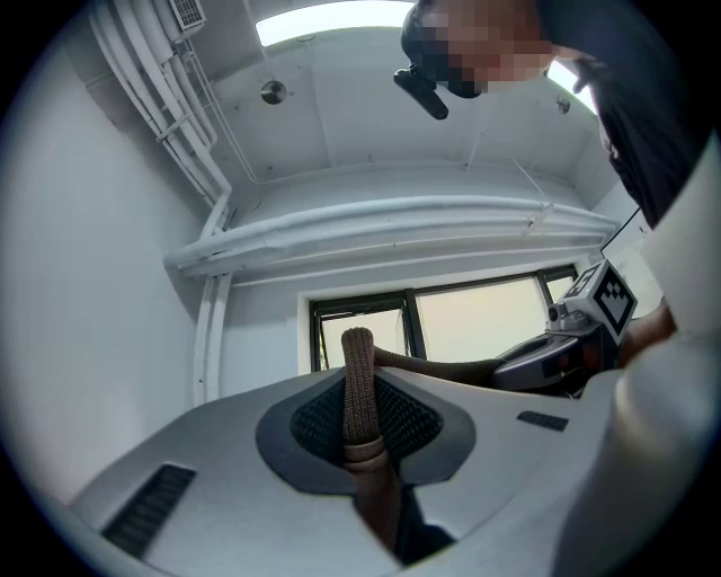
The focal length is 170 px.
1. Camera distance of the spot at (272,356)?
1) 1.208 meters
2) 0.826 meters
1)
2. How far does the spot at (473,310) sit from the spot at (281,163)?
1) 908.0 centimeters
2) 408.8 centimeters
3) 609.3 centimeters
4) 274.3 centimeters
4)
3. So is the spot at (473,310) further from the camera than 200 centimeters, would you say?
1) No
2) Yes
1)
